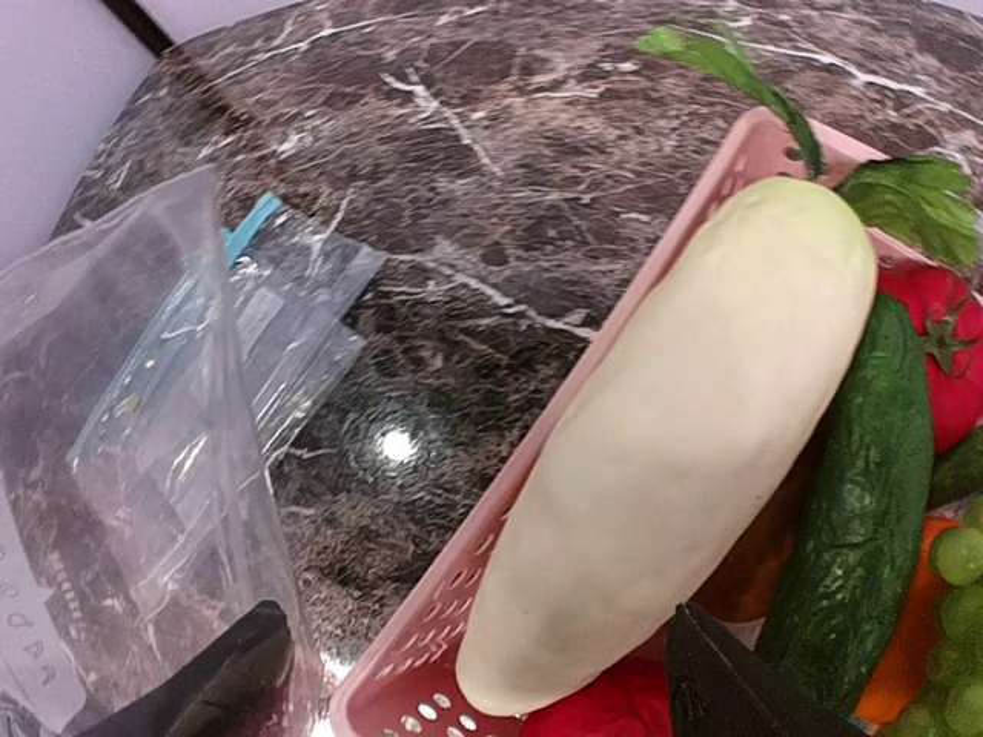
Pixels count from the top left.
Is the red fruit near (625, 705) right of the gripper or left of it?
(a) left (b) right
(b) right
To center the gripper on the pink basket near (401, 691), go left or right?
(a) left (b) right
(a) left
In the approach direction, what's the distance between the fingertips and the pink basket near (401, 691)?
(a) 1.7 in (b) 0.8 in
(a) 1.7 in
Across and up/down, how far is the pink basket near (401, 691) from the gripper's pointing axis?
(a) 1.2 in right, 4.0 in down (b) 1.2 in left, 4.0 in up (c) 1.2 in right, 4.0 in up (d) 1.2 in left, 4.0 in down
(d) 1.2 in left, 4.0 in down
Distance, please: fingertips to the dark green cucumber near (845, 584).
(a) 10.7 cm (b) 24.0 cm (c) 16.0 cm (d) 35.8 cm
(a) 10.7 cm
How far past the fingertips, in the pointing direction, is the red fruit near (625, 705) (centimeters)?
1.7 cm
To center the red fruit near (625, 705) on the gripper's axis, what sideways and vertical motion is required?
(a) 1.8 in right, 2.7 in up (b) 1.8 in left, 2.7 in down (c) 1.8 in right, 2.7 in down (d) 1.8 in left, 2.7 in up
(c) 1.8 in right, 2.7 in down
